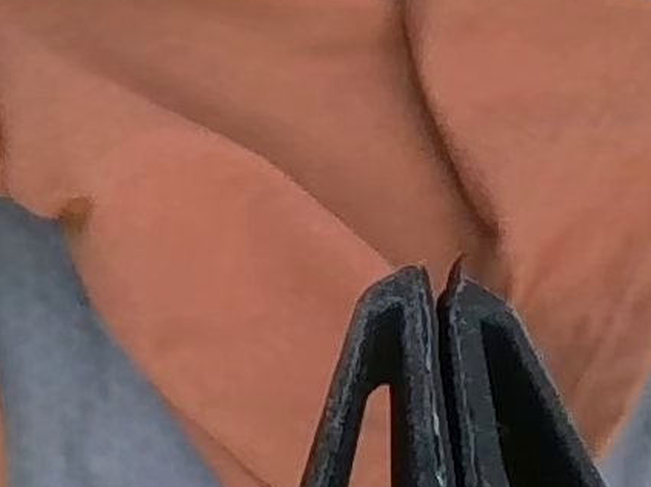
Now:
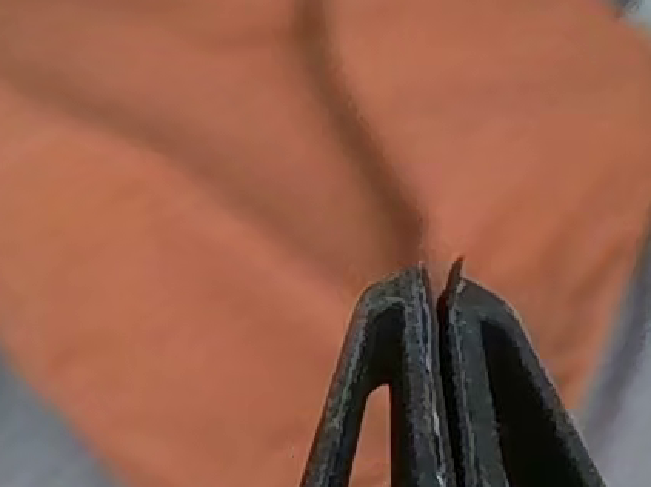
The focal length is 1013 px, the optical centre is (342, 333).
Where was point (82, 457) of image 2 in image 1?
[170, 434]
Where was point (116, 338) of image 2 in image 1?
[212, 325]
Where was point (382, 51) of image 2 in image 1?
[468, 66]
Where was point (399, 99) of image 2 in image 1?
[481, 111]
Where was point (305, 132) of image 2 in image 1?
[390, 139]
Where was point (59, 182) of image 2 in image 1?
[169, 178]
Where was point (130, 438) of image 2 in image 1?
[219, 419]
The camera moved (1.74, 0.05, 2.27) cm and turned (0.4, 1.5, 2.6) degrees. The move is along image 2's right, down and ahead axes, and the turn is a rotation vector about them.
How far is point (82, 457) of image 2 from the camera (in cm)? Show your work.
Same point in image 1: (170, 434)
Lens distortion: small
With the camera's turn undone = (170, 434) rotated by (-0.4, -1.5, -2.6) degrees = (147, 450)
Disparity in x = 147 − 82 = 65 px
Pixels from centre = 147 − 342 = -195 px
Depth = (focal length × move right − pixels from centre × move ahead) / disparity = (1013 × 1.74 − (-195) × 2.27) / 65 = (1762.62 − (-442.65)) / 65 = 2205.27 / 65 = 33.9 cm
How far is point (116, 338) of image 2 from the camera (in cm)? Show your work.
Same point in image 1: (212, 325)
Lens distortion: small
With the camera's turn undone = (212, 325) rotated by (-0.4, -1.5, -2.6) degrees = (185, 339)
Disparity in x = 185 − 116 = 69 px
Pixels from centre = 185 − 342 = -157 px
Depth = (focal length × move right − pixels from centre × move ahead) / disparity = (1013 × 1.74 − (-157) × 2.27) / 69 = (1762.62 − (-356.39)) / 69 = 2119.01 / 69 = 30.7 cm
